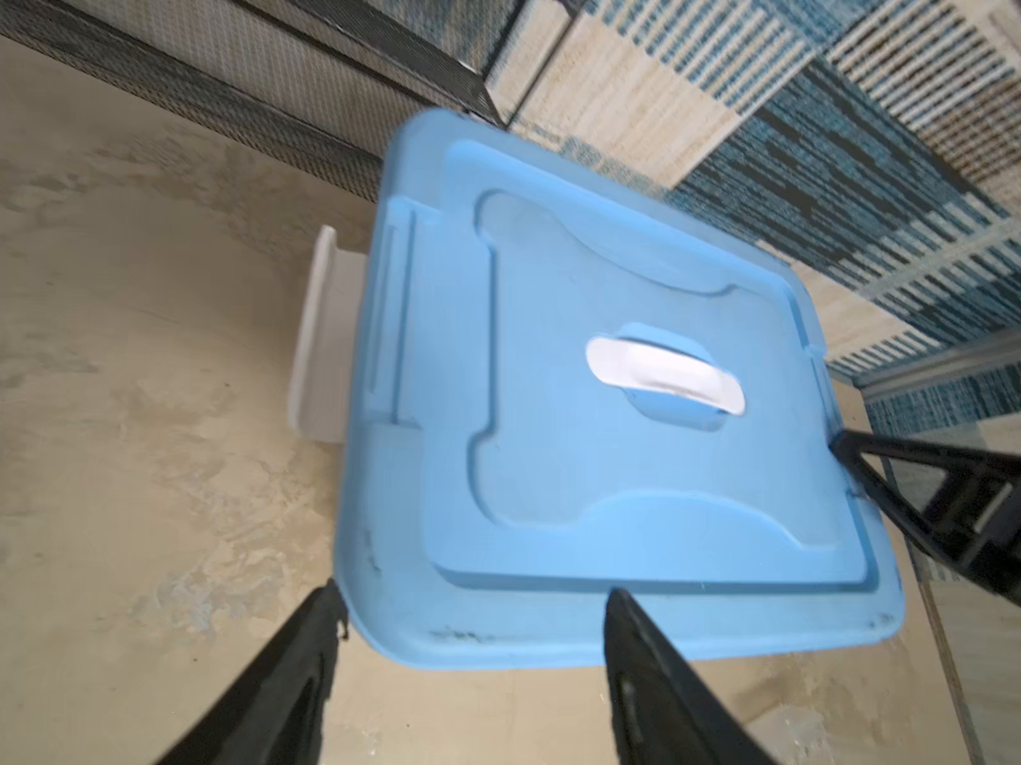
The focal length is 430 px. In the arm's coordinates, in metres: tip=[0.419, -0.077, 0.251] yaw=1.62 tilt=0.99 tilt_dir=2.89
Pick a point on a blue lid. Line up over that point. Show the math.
Blue lid: pixel (536, 484)
Going straight down, the gripper lands at: (401, 612)
Error right in the picture ≈ 0.054 m
Error up in the picture ≈ 0.041 m
Picture right, in the arm's axes = (cos(yaw), sin(yaw)) = (cos(1.62), sin(1.62)) = (-0.049, 0.999)
Picture up, in the arm's axes = (-sin(yaw), cos(yaw)) = (-0.999, -0.049)
Move = error right × picture right + error up × picture up = 0.054 × (-0.049, 0.999) + 0.041 × (-0.999, -0.049) = (-0.044, 0.052) m
Target = tip + move = (0.419, -0.077) + (-0.044, 0.052) = (0.375, -0.025) m
Distance to move = √((-0.044)² + 0.052²) = 0.068 m
Lined up before the move (within 0.02 m)? 0.068 ≥ 0.02, so no
